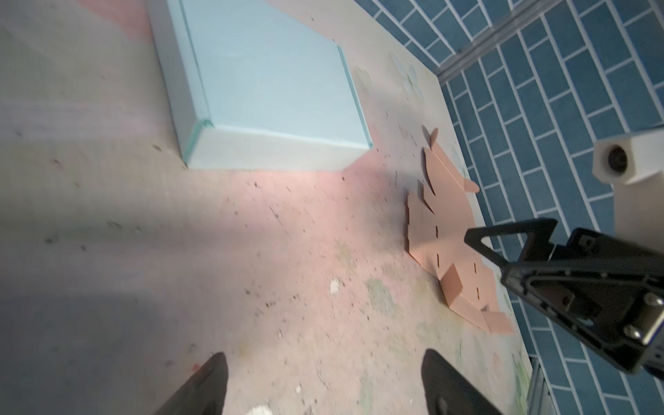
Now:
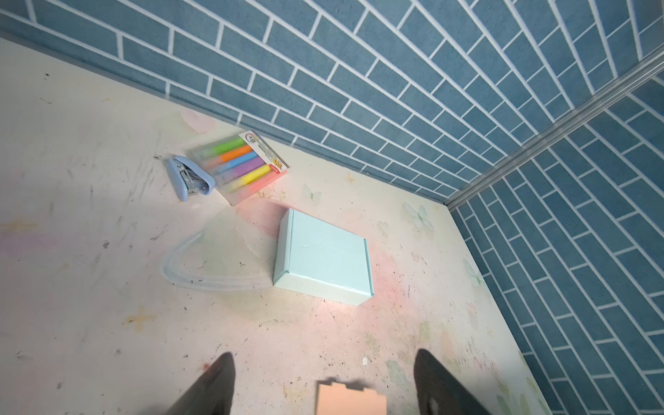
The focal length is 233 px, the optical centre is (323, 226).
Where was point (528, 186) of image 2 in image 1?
[549, 43]
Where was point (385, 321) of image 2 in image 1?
[364, 222]
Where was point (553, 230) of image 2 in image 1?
[565, 107]
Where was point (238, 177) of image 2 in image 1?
out of view
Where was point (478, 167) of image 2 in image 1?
[492, 10]
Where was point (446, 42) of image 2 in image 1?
out of view
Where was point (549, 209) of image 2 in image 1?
[569, 76]
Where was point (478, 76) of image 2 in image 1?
out of view
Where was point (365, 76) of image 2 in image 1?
out of view
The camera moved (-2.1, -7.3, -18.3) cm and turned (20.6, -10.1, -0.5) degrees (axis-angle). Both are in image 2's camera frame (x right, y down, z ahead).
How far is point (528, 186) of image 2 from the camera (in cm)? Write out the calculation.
Same point in image 1: (549, 43)
Lens distortion: small, but non-square pixels can throw off triangulation
Estimated depth: about 70.7 cm
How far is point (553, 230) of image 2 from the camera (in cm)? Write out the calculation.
Same point in image 1: (565, 107)
Lens distortion: small, but non-square pixels can throw off triangulation
Estimated depth: about 64.5 cm
